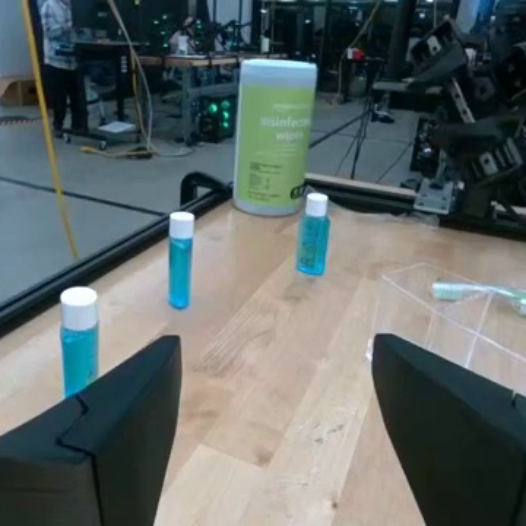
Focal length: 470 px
**Question:** Please estimate how far the tubes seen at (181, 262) lies ahead of the gripper tips along its pointing axis. (Unit: metres) Number only.
**Answer:** 0.333

**Question:** lateral delta fingertips to the holder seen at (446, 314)
(Unit: metres)
**Answer:** right: 0.211

**Question:** Horizontal alignment with the tubes requires moving which way, left or right?
**Answer:** left

